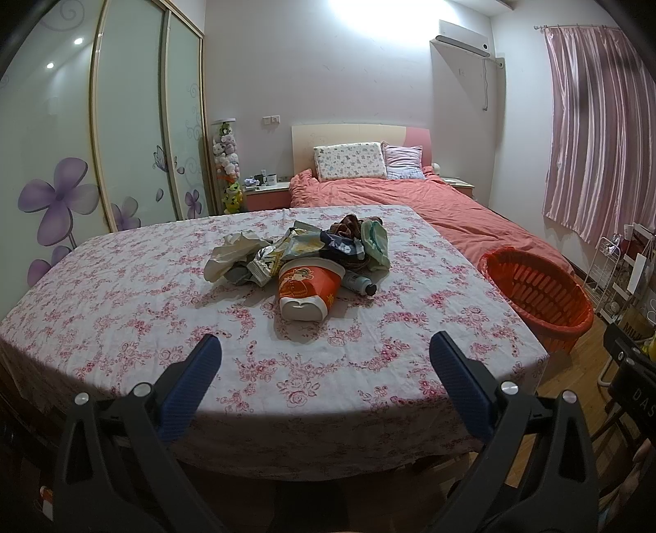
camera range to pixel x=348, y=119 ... 222.0 cm
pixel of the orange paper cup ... x=308, y=289
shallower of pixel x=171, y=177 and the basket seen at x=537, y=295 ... the basket seen at x=537, y=295
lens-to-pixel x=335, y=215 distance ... 62.7 cm
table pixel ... x=123, y=287
